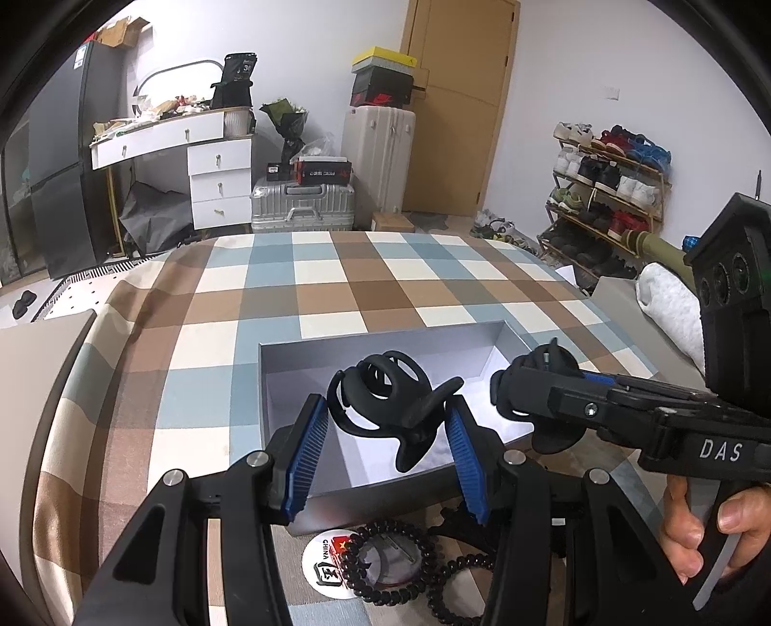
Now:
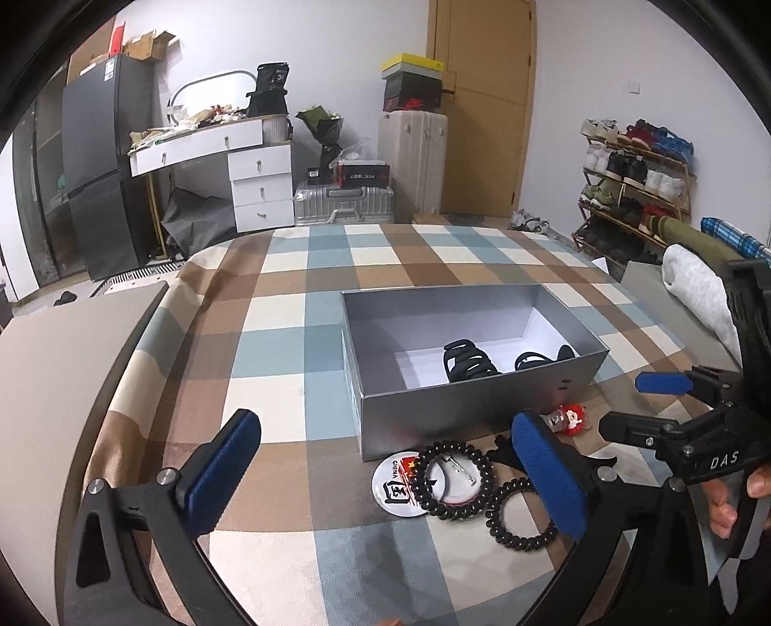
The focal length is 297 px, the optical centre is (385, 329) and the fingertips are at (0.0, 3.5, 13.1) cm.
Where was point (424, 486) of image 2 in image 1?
[357, 574]
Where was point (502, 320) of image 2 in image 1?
[458, 361]
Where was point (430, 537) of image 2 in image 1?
[366, 618]
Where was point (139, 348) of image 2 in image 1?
[64, 395]
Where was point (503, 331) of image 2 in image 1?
[459, 371]
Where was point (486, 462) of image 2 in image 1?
[428, 542]
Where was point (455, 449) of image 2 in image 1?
[391, 530]
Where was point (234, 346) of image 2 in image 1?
[160, 388]
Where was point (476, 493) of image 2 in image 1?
[416, 574]
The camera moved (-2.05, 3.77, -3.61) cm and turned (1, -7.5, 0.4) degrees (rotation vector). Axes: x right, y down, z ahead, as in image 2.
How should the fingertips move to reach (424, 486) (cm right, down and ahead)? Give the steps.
In image 1: (357, 574)
Lens distortion: too large to triangulate
Depth ~ 14.6 cm
Right of the camera ~ 2.2 cm
Down from the camera ~ 8.6 cm
Offset = (right, down, depth) - fingertips = (2.2, 8.6, 14.6) - (0.0, 3.5, 13.1) = (2.2, 5.1, 1.5) cm
Would closing now pinch that exact spot? no
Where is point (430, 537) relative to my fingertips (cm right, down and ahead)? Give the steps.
In image 1: (366, 618)
Lens distortion: too large to triangulate
Depth ~ 13.3 cm
Right of the camera ~ 2.5 cm
Down from the camera ~ 11.5 cm
Offset = (right, down, depth) - fingertips = (2.5, 11.5, 13.3) - (0.0, 3.5, 13.1) = (2.5, 8.0, 0.2) cm
Would closing now pinch that exact spot? no
